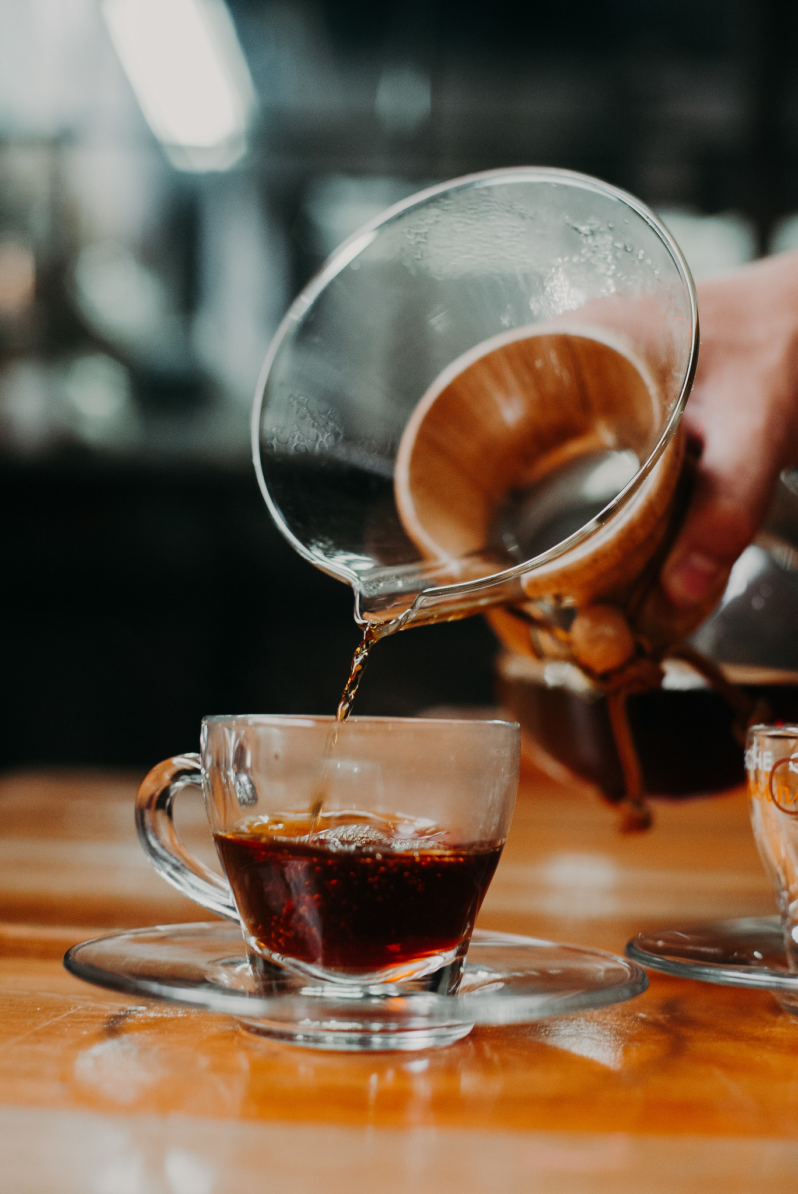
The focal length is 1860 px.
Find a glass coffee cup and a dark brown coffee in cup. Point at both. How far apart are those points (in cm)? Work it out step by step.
Glass coffee cup: at (344, 840), depth ~ 43.9 cm
Dark brown coffee in cup: at (355, 888), depth ~ 43.9 cm
Difference in the image plane ~ 1.2 cm
Depth difference = 43.9 - 43.9 = 0.0 cm
Distance = sqrt(difference in the image plane**2 + depth difference**2) = sqrt(1.2**2 + 0.0**2) = 1.2 cm
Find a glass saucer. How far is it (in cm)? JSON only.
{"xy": [355, 1018], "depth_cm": 41.2}
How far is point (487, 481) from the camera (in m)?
0.586
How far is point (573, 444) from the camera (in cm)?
58.2
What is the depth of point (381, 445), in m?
0.588
